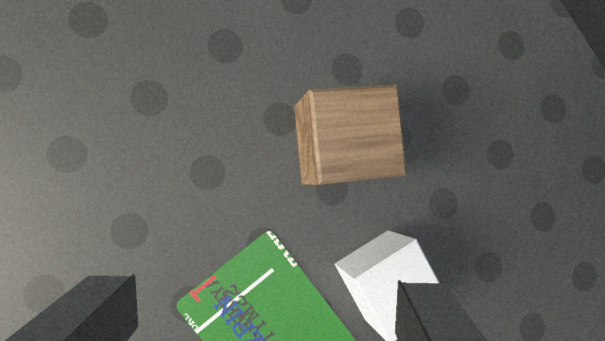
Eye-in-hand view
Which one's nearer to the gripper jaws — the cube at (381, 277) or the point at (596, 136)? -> Looking at the cube at (381, 277) and the point at (596, 136), the one closer to the robot's fingers is the cube at (381, 277).
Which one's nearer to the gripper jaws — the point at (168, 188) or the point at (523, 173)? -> Looking at the point at (168, 188) and the point at (523, 173), the one closer to the robot's fingers is the point at (168, 188).
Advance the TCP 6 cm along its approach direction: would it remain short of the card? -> yes
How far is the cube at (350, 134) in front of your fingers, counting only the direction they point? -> Ignoring sideways offset, the cube at (350, 134) is ahead of the fingertips along the tool axis by 6.5 cm.
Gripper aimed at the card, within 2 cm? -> no
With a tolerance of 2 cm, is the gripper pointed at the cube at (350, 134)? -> no
